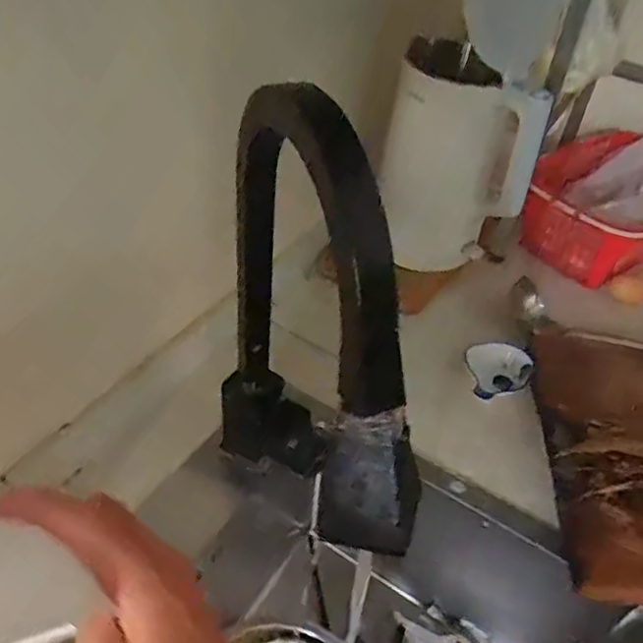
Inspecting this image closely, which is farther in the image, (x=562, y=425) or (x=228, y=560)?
(x=228, y=560)

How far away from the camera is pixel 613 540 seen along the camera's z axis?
0.580m

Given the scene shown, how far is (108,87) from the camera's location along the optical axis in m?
0.629

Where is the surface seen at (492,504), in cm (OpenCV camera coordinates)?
(16.8, 18.0, 62.2)

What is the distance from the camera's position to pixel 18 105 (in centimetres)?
65.3

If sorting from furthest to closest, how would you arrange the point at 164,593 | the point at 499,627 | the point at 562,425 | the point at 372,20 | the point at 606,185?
the point at 606,185
the point at 372,20
the point at 499,627
the point at 562,425
the point at 164,593

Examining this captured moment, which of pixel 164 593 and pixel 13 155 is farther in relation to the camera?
pixel 13 155

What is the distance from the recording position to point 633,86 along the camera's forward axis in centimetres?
121.6

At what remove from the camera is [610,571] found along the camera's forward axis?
55.9 cm

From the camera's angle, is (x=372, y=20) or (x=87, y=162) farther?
(x=372, y=20)

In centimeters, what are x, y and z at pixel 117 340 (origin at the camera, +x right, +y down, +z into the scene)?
(-24.7, 2.3, 76.7)

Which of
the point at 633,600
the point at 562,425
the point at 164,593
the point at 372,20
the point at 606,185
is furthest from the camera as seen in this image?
the point at 606,185

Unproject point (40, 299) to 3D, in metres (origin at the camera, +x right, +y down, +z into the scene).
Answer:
(-0.334, -0.026, 0.752)

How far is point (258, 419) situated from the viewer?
0.596 meters

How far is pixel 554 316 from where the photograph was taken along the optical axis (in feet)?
2.822

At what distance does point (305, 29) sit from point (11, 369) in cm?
62.0

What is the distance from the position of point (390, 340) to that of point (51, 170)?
527 millimetres

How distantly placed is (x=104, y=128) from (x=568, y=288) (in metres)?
0.650

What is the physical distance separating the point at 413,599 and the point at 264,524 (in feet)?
0.684

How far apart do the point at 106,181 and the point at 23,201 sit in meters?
0.104

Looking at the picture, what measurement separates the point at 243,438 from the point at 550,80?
2.704ft

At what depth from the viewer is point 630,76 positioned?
1.157 metres

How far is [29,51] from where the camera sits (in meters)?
0.622
